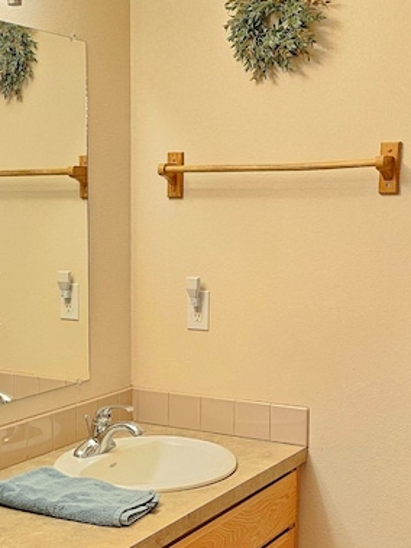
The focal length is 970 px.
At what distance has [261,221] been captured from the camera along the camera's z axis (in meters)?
2.64

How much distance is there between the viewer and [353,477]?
2.55 m

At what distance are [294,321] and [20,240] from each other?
760mm

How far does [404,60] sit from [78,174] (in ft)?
2.83

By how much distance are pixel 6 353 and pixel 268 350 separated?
2.40ft

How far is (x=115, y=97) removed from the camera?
274 cm

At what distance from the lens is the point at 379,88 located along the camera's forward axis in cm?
248

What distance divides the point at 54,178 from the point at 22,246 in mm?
222

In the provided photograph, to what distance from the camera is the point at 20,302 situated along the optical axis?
238 cm

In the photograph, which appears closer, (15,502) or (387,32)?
(15,502)

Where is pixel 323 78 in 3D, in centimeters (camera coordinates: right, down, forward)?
(29, -49, 255)

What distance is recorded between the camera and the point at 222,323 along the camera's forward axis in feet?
8.88

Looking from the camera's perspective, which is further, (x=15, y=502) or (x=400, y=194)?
(x=400, y=194)

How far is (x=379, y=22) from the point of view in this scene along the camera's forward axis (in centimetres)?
248

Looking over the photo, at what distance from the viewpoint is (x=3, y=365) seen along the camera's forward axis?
7.59 ft

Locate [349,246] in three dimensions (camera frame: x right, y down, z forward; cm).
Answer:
(37, -7, 253)

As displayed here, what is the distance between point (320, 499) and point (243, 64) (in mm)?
1179

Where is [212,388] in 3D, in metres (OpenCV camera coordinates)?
(0.02, 0.32, 2.73)

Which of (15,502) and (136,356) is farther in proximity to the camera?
(136,356)

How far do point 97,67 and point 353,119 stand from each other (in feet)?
2.29

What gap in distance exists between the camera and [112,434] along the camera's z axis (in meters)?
2.43
